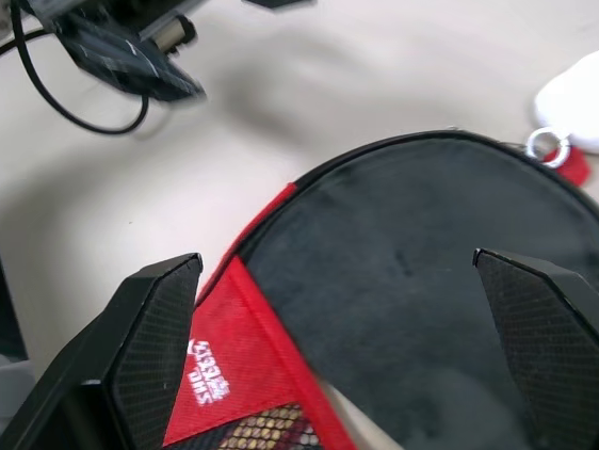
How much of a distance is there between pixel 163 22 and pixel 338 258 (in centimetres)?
14.7

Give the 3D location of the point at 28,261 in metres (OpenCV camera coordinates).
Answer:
(-0.195, 0.026, 0.297)

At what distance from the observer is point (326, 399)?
0.186 meters

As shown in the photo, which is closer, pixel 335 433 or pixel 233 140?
pixel 335 433

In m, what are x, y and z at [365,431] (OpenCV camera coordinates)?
(0.030, 0.093, 0.188)

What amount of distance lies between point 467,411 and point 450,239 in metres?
0.085

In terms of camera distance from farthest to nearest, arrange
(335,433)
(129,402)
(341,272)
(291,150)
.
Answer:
1. (291,150)
2. (341,272)
3. (335,433)
4. (129,402)

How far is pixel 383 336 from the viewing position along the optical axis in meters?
0.206

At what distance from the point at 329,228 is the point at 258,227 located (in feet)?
0.139

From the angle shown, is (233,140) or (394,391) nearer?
(394,391)

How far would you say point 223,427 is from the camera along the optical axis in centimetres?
18.7

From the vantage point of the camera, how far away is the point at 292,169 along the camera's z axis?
11.03 inches

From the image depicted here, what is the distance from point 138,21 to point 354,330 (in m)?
0.181

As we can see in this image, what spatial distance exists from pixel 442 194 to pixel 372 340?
0.092 meters

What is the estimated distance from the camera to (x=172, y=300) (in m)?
0.083

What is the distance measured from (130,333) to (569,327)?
7.1 cm

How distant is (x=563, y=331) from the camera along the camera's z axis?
0.234 ft

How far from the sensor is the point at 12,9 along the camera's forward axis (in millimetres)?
233

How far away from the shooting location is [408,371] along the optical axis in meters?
0.195

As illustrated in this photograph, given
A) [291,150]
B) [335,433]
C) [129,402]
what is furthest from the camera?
[291,150]

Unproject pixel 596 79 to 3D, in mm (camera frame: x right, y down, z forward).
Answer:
(164, -80, 232)

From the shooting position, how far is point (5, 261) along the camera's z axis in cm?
30.2

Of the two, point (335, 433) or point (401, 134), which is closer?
point (335, 433)
